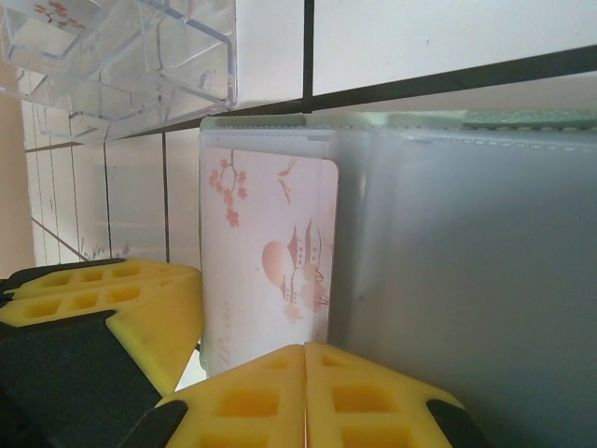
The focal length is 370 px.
farther from camera: the point at (76, 343) or the point at (411, 389)? Answer: the point at (76, 343)
How far apart are the point at (76, 343) and the point at (411, 389) in real space, point to point? Answer: 3.6in
Nearer to camera: the point at (31, 344), or the point at (433, 175)? Answer: the point at (433, 175)
I'd like to know the distance between the point at (323, 39) and the point at (315, 268). Answer: 2.4in
what depth is the point at (323, 39) at Answer: 3.8in
How far would I have to move to get from the point at (433, 175) to the point at (31, 344) in a straight line? Answer: 4.4in
Who is nearer to the camera, the point at (518, 200) or the point at (315, 268)? Answer: the point at (518, 200)
